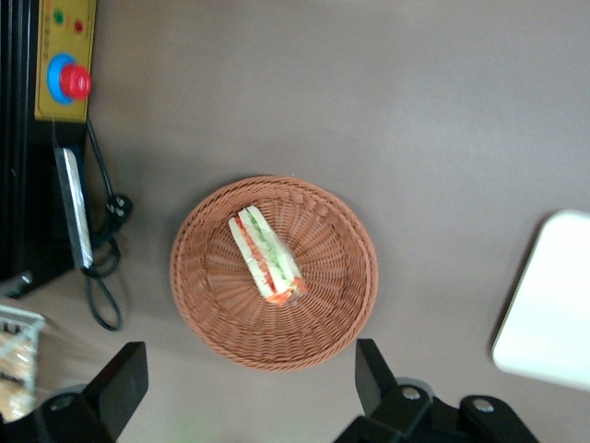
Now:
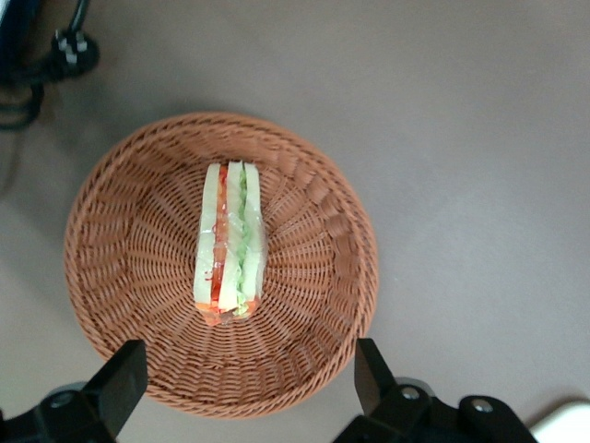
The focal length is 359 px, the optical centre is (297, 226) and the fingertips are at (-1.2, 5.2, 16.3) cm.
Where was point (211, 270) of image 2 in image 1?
[264, 278]
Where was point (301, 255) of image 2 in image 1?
[313, 238]
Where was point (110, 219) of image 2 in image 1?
[194, 285]
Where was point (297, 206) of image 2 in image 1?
[292, 212]
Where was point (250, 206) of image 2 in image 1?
[264, 230]
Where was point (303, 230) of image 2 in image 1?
[304, 223]
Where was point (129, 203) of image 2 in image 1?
[199, 270]
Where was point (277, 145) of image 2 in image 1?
[257, 188]
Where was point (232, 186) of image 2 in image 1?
[248, 226]
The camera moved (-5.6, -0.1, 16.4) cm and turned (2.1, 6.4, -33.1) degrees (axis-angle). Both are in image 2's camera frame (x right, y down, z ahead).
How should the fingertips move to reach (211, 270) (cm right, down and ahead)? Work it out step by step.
Same point in image 1: (264, 278)
Lens distortion: small, but the shift is too small to rely on once the turn is undone
Estimated depth ≈ 26.1 cm
Right of the camera = (x − centre x) × depth / focal length = (211 − 297) × 26.1 / 359 = -6.3 cm
Down from the camera = (y − centre y) × depth / focal length = (270 − 226) × 26.1 / 359 = 3.2 cm
Offset = (right, down, depth) − fingertips = (-6.3, 3.2, 26.1) − (-1.2, 5.2, 16.3) = (-5.1, -2.0, 9.8) cm
Would closing now pinch that exact spot? no
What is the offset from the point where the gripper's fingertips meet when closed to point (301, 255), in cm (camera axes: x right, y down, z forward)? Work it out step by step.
Same point in image 1: (313, 238)
Lens distortion: small
Without the rotation = (313, 238) rotated by (-2.1, -6.4, 33.1) degrees = (262, 246)
Shift in x = 262 − 301 = -39 px
Pixels from centre = 262 − 297 = -35 px
Depth = (focal length × move right − pixels from centre × move ahead) / shift = (359 × (-5.6) − (-35) × 16.4) / (-39) = (-2010.4 − (-574)) / (-39) = -1436.4 / (-39) = 36.8 cm
Right of the camera = (x − centre x) × depth / focal length = (301 − 297) × 36.8 / 359 = 0.4 cm
Down from the camera = (y − centre y) × depth / focal length = (255 − 226) × 36.8 / 359 = 3.0 cm
Offset = (right, down, depth) − fingertips = (0.4, 3.0, 36.8) − (-1.2, 5.2, 16.3) = (1.6, -2.2, 20.5) cm
Would closing now pinch that exact spot? no
